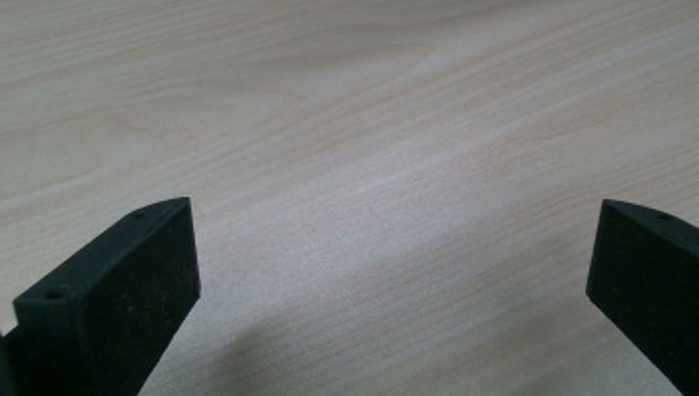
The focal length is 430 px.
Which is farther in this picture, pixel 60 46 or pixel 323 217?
pixel 60 46

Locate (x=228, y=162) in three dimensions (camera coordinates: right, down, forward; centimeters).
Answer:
(-4.4, -1.3, 15.9)

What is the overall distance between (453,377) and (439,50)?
5.36 inches

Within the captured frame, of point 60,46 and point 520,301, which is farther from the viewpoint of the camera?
point 60,46

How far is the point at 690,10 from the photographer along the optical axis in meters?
0.20

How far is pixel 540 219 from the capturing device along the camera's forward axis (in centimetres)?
13.9

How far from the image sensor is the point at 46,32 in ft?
0.69

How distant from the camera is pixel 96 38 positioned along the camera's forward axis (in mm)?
206

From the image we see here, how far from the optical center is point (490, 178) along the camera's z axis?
0.15 meters

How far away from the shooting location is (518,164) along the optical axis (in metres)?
0.15

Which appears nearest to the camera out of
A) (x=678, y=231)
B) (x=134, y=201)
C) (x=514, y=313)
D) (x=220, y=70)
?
(x=678, y=231)

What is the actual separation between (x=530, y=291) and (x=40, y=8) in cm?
26.8

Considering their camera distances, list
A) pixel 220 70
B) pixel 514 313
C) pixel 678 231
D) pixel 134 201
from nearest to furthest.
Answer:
pixel 678 231, pixel 514 313, pixel 134 201, pixel 220 70

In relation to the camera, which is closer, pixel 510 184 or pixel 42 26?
pixel 510 184

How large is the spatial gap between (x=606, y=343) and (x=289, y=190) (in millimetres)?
105

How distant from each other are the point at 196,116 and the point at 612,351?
16.1 centimetres

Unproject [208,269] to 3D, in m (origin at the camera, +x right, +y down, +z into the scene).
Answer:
(-0.044, 0.022, 0.134)

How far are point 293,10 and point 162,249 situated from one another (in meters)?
0.17

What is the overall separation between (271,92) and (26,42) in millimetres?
130

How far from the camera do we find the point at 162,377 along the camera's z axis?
11.7 cm

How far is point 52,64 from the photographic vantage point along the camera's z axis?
0.20 meters

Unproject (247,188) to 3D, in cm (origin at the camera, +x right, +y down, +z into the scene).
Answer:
(-3.5, -0.4, 15.2)

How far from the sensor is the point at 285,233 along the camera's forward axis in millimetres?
140
